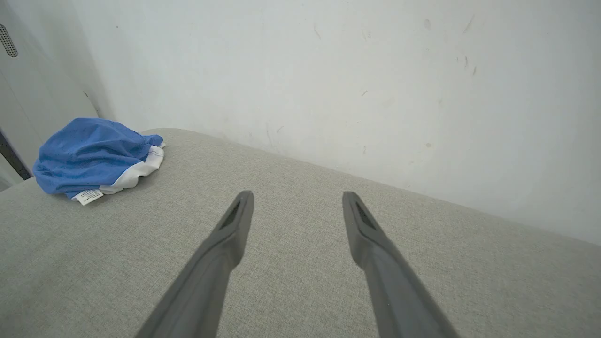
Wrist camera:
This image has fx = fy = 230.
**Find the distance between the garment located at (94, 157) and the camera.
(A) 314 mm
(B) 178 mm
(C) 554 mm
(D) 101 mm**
A

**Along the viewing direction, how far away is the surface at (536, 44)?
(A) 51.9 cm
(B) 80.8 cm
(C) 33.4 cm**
C

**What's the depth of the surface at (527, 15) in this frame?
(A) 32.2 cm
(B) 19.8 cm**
A

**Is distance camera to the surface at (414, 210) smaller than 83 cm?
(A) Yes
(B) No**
A

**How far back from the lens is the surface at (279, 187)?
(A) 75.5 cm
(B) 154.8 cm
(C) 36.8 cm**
C

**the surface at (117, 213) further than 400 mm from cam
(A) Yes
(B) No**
B

